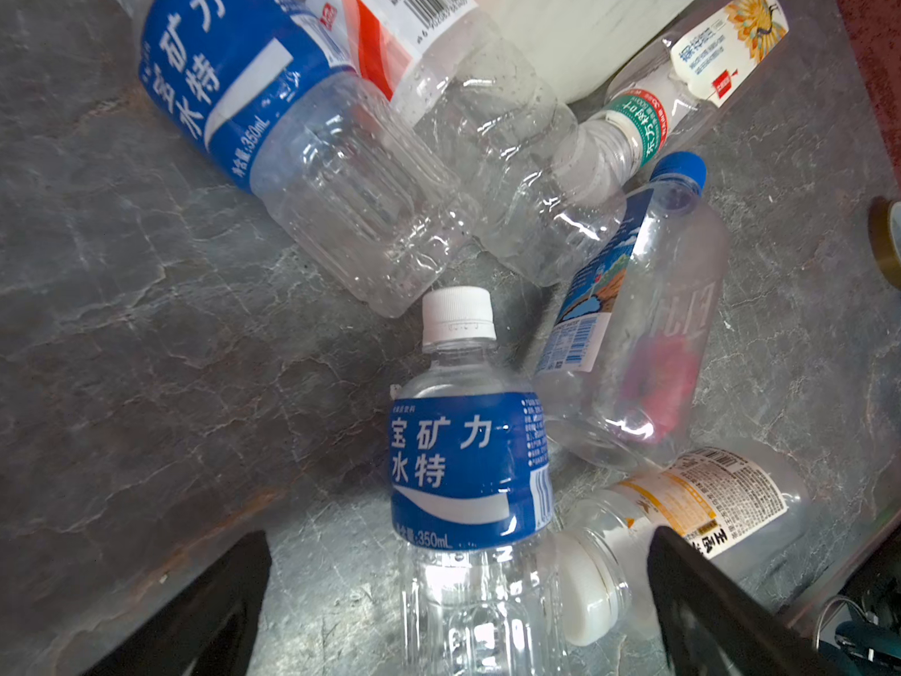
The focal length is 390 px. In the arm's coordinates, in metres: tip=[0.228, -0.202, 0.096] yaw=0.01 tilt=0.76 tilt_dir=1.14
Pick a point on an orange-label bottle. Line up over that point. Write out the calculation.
Orange-label bottle: at (685, 512)
Where the gripper would land: (408, 516)
Gap right in the image: about 0.130 m
Gap up in the image: about -0.009 m
Image right, in the arm's axes = (cos(yaw), sin(yaw)) = (cos(0.01), sin(0.01)) = (1.000, 0.010)
Image up, in the arm's axes = (-sin(yaw), cos(yaw)) = (-0.010, 1.000)
Move = gap right * image right + gap up * image up = 0.130 * (1.000, 0.010) + (-0.009) * (-0.010, 1.000) = (0.130, -0.008) m
Goal = tip + move = (0.228, -0.202) + (0.130, -0.008) = (0.358, -0.210) m
Distance to move = sqrt(0.130^2 + (-0.008)^2) = 0.130 m
Already lined up (within 0.02 m)? 0.130 >= 0.02, so no
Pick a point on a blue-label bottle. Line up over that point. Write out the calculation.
Blue-label bottle: at (469, 465)
Where the gripper would land: (408, 516)
Gap right in the image: about 0.016 m
Gap up in the image: about 0.017 m
Image right, in the arm's axes = (cos(yaw), sin(yaw)) = (cos(0.01), sin(0.01)) = (1.000, 0.010)
Image up, in the arm's axes = (-sin(yaw), cos(yaw)) = (-0.010, 1.000)
Move = gap right * image right + gap up * image up = 0.016 * (1.000, 0.010) + 0.017 * (-0.010, 1.000) = (0.016, 0.017) m
Goal = tip + move = (0.228, -0.202) + (0.016, 0.017) = (0.244, -0.185) m
Distance to move = sqrt(0.016^2 + 0.017^2) = 0.023 m
Already lined up (within 0.02 m)? 0.023 >= 0.02, so no
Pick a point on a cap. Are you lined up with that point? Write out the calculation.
Cap: at (459, 314)
Where the gripper would land: (408, 516)
Gap right in the image: about 0.019 m
Gap up in the image: about 0.069 m
Image right, in the arm's axes = (cos(yaw), sin(yaw)) = (cos(0.01), sin(0.01)) = (1.000, 0.010)
Image up, in the arm's axes = (-sin(yaw), cos(yaw)) = (-0.010, 1.000)
Move = gap right * image right + gap up * image up = 0.019 * (1.000, 0.010) + 0.069 * (-0.010, 1.000) = (0.018, 0.069) m
Goal = tip + move = (0.228, -0.202) + (0.018, 0.069) = (0.246, -0.133) m
Distance to move = sqrt(0.018^2 + 0.069^2) = 0.071 m
Lined up (within 0.02 m)? 0.071 >= 0.02, so no
